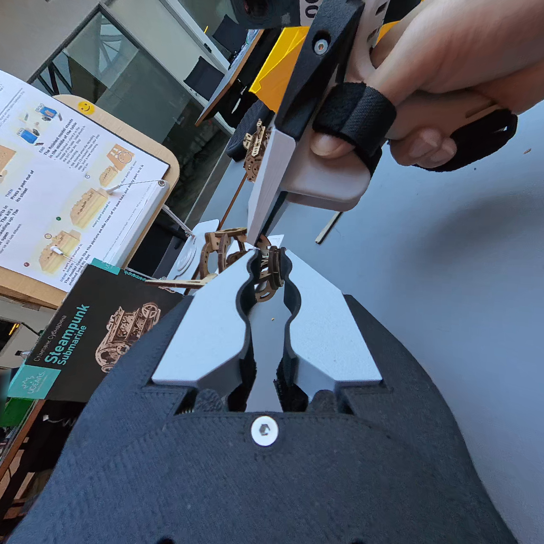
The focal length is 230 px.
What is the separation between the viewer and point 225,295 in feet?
0.313

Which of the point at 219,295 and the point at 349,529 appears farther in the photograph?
the point at 219,295

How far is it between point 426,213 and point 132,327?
1.394ft

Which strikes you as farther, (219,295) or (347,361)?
(219,295)

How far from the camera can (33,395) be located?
0.991ft

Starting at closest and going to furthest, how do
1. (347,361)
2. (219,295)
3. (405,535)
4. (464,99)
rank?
(405,535), (347,361), (219,295), (464,99)

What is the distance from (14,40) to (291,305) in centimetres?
495.8

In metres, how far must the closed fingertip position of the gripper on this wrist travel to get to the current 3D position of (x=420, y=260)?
0.118

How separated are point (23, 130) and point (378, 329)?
585 millimetres

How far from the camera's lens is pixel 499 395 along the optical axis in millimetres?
118

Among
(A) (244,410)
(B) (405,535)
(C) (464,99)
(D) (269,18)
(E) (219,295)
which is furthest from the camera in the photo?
(A) (244,410)

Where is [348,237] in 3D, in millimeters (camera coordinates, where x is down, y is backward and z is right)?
(-36, -237, 79)

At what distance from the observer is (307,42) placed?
100 mm

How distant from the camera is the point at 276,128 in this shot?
116 mm

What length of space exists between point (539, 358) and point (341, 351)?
12.1cm

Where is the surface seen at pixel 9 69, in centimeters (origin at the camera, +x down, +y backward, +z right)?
(-242.8, -273.4, -314.8)

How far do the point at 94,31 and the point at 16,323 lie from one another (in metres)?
4.293

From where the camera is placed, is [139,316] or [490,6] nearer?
[490,6]

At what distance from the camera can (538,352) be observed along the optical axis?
0.115 m

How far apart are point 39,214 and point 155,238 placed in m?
0.949

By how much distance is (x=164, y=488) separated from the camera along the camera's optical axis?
4.2 centimetres

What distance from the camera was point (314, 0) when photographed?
0.473 feet

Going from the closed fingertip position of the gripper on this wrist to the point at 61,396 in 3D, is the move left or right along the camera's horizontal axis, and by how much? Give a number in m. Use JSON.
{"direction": "left", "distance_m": 0.296}

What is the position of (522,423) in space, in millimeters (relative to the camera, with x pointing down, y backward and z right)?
(72, -109, 119)

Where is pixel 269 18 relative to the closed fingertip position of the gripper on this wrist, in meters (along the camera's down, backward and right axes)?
(-0.161, -0.005, -0.001)

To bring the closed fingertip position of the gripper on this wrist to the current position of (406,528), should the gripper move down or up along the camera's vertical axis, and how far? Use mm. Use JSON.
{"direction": "down", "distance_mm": 57}

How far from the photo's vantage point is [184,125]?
4.101 meters
